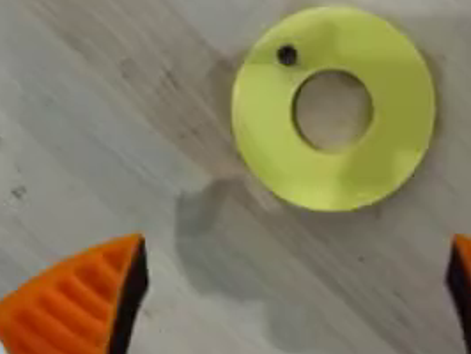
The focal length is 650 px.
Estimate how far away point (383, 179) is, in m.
0.29
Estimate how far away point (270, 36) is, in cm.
27.7
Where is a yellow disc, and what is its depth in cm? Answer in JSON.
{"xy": [333, 107], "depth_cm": 29.5}
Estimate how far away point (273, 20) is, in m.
0.29
